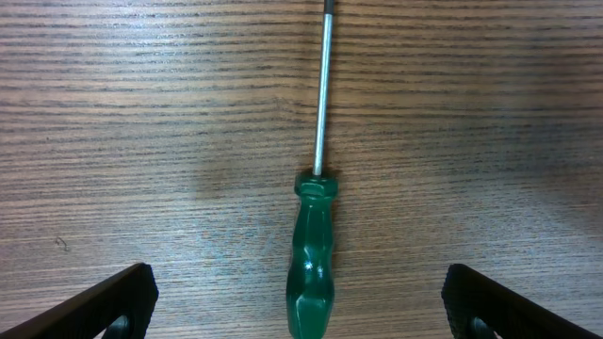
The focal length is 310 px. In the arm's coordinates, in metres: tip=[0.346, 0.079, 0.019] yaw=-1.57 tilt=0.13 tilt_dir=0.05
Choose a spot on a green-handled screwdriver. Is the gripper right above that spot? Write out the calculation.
Green-handled screwdriver: at (311, 288)
Spot straight below the gripper: (299, 249)
Offset right in the picture ≈ 0.004 m
Offset up in the picture ≈ -0.016 m
Picture right, in the arm's axes = (cos(yaw), sin(yaw)) = (cos(-1.57), sin(-1.57)) = (0.001, -1.000)
Picture up, in the arm's axes = (-sin(yaw), cos(yaw)) = (1.000, 0.001)
Move = offset right × picture right + offset up × picture up = 0.004 × (0.001, -1.000) + (-0.016) × (1.000, 0.001) = (-0.016, -0.004) m
Target = tip + move = (0.346, 0.079) + (-0.016, -0.004) = (0.330, 0.075) m
Distance to move = √((-0.016)² + (-0.004)²) = 0.016 m
Lined up (within 0.02 m)? 0.016 < 0.02, so yes
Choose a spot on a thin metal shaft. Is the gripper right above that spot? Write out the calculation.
Thin metal shaft: at (327, 24)
Spot straight below the gripper: (299, 249)
Offset right in the picture ≈ 0.008 m
Offset up in the picture ≈ 0.075 m
Picture right, in the arm's axes = (cos(yaw), sin(yaw)) = (cos(-1.57), sin(-1.57)) = (0.001, -1.000)
Picture up, in the arm's axes = (-sin(yaw), cos(yaw)) = (1.000, 0.001)
Move = offset right × picture right + offset up × picture up = 0.008 × (0.001, -1.000) + 0.075 × (1.000, 0.001) = (0.075, -0.008) m
Target = tip + move = (0.346, 0.079) + (0.075, -0.008) = (0.421, 0.071) m
Distance to move = √(0.075² + (-0.008)²) = 0.075 m
Lined up (within 0.02 m)? 0.075 ≥ 0.02, so no
